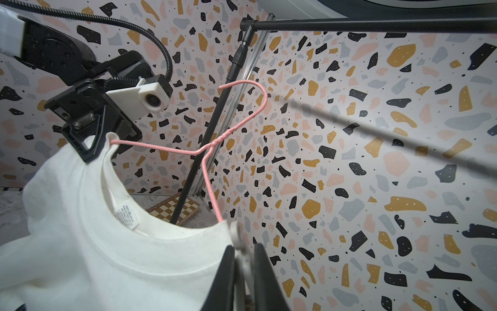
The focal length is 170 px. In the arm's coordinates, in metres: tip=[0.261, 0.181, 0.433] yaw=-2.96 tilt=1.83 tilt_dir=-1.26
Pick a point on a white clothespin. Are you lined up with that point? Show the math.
White clothespin: at (237, 234)
Spot straight below the gripper: (245, 253)
Gap right in the picture ~ -0.008 m
Gap up in the picture ~ 0.005 m
Picture right, in the arm's axes = (cos(yaw), sin(yaw)) = (cos(-2.96), sin(-2.96)) = (-0.984, -0.181)
Picture up, in the arm's axes = (-sin(yaw), cos(yaw)) = (0.181, -0.984)
Move = gap right * picture right + gap up * picture up = -0.008 * (-0.984, -0.181) + 0.005 * (0.181, -0.984) = (0.009, -0.003) m
Target = tip + move = (0.261, 0.181) + (0.009, -0.003) = (0.270, 0.178) m
Distance to move = sqrt(0.009**2 + (-0.003)**2) = 0.009 m
Lined up (within 0.02 m)? 0.009 < 0.02, so yes
